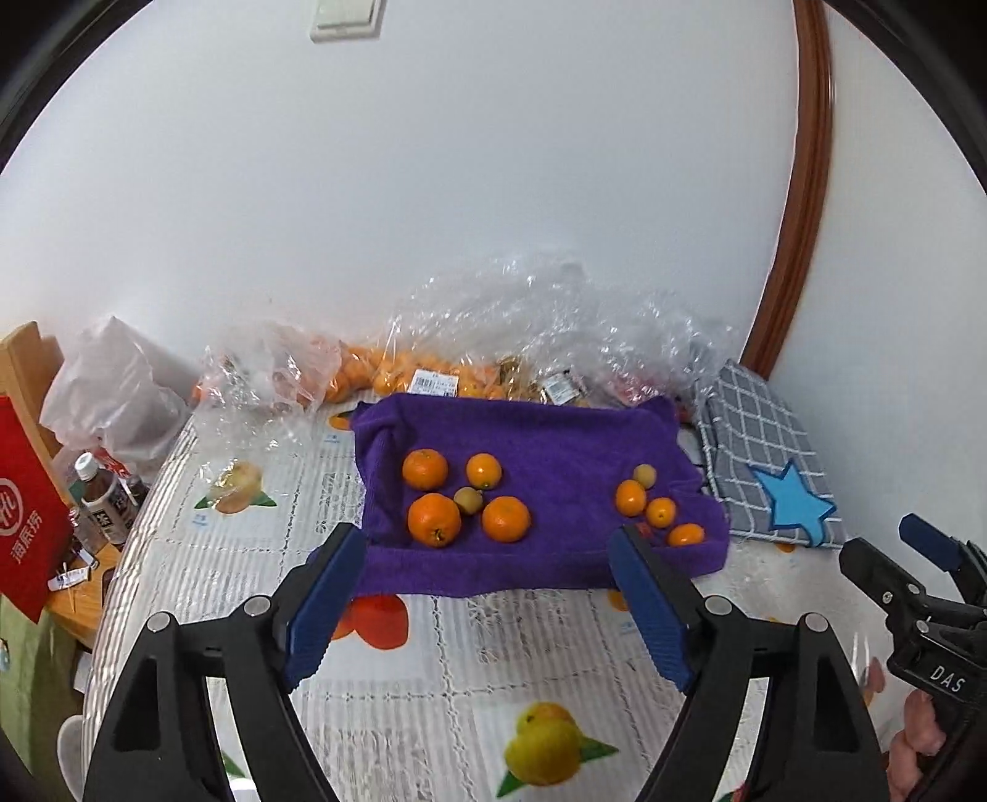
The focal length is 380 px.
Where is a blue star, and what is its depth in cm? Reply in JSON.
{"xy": [796, 508], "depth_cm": 36.3}
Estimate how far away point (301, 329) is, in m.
0.48
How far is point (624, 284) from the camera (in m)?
0.51
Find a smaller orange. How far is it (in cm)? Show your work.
Location: (485, 472)
Opposite edges: (473, 455), (494, 487)
Size in pixels = √((494 - 473)² + (487 - 455)²) = 38 px
Real size ≈ 3.5 cm
Depth = focal length × real size / size in pixels = 380 × 3.5 / 38 = 35.0 cm
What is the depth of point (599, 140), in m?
0.39
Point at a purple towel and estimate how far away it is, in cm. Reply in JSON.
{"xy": [563, 458], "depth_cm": 41.0}
